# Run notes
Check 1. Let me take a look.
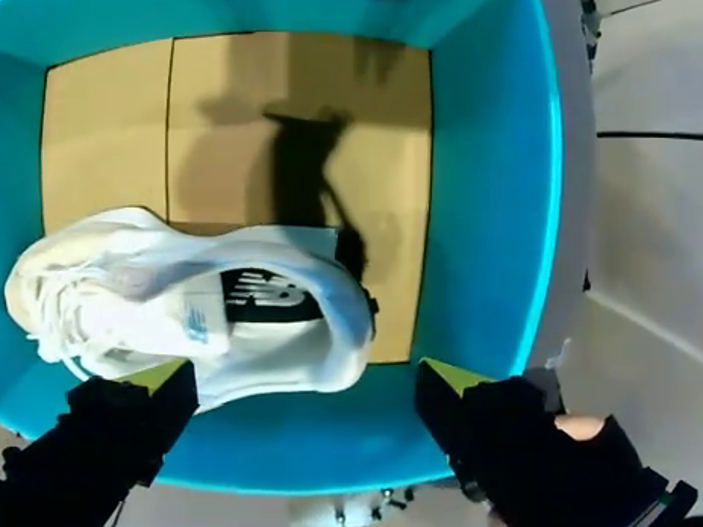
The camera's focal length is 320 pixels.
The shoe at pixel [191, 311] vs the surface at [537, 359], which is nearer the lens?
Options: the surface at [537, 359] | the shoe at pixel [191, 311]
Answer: the shoe at pixel [191, 311]
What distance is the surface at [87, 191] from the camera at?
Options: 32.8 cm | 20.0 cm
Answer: 20.0 cm
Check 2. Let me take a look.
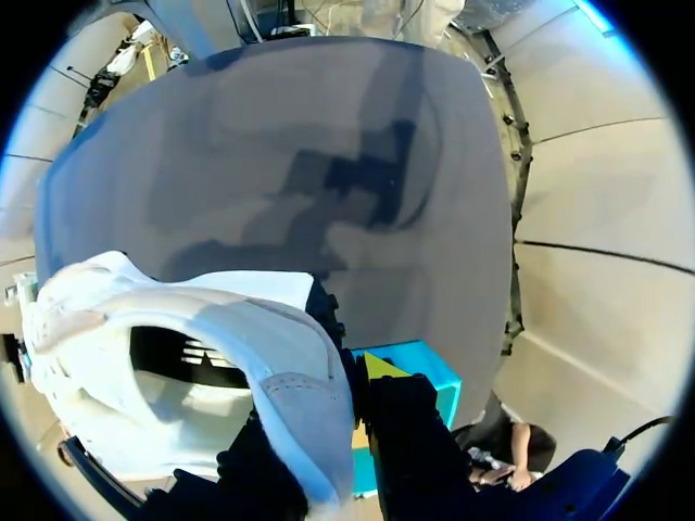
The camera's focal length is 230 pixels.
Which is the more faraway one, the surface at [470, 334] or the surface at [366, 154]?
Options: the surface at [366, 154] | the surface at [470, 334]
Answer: the surface at [470, 334]
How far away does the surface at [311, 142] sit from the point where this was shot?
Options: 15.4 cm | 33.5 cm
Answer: 33.5 cm
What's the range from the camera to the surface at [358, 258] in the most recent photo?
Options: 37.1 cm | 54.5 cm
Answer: 37.1 cm
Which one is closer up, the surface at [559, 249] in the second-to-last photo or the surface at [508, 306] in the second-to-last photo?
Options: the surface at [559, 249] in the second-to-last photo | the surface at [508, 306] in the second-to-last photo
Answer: the surface at [508, 306] in the second-to-last photo
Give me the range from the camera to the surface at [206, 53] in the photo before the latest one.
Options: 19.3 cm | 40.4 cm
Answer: 19.3 cm
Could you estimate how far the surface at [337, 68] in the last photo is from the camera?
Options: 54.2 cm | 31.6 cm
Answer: 31.6 cm
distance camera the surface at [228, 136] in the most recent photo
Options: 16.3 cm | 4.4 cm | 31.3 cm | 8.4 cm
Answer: 31.3 cm
